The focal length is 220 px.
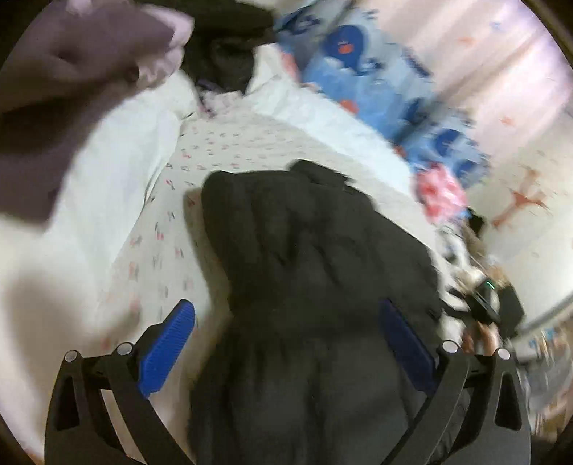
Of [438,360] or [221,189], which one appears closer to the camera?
[438,360]

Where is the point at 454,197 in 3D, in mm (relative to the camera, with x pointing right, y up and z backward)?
(947, 202, -989)

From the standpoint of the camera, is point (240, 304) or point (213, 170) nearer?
point (240, 304)

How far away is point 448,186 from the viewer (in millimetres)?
1001

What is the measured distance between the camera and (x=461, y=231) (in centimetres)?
101.1

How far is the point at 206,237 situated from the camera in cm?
24.2

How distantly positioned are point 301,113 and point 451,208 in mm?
917

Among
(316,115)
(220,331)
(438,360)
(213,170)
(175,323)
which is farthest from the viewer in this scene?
(316,115)

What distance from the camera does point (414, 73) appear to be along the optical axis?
0.829 meters

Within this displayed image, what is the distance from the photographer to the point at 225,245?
0.226 metres

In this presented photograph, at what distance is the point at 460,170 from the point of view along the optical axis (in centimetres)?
118.9

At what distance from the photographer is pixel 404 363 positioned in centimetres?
7.0

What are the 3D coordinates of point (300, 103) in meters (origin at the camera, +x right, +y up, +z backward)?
(0.054, 0.494, -0.754)

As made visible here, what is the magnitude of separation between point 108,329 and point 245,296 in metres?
0.138

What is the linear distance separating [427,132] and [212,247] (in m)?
1.295

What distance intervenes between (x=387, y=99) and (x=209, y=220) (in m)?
1.250

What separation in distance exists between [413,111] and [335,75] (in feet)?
1.779

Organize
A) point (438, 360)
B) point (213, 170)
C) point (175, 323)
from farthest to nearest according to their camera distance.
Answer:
1. point (213, 170)
2. point (175, 323)
3. point (438, 360)

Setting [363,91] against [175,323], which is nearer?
[175,323]

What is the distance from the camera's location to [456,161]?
1.122 meters

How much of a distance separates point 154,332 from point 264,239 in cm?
16.9

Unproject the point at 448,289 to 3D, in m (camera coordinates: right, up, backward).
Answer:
(0.484, -0.167, -0.522)

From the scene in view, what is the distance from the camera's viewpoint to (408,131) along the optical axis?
1117 millimetres
